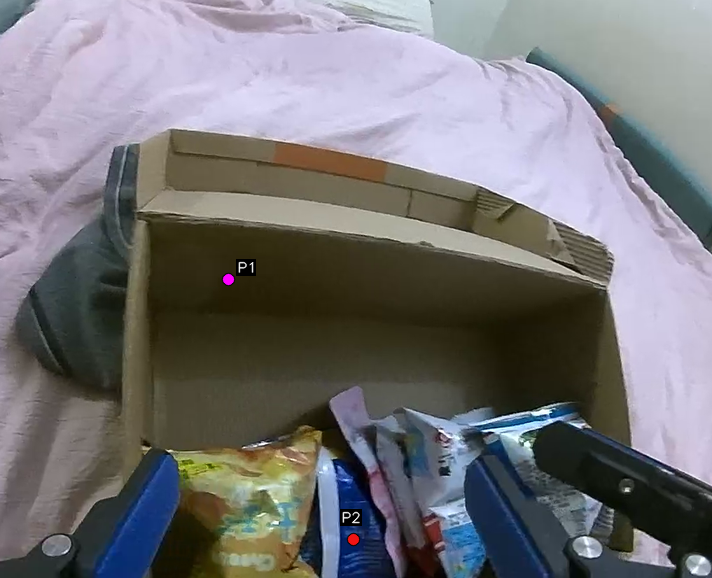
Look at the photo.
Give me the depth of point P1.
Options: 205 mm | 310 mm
205 mm
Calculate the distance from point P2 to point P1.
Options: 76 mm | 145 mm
145 mm
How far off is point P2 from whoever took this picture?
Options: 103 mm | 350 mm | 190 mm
190 mm
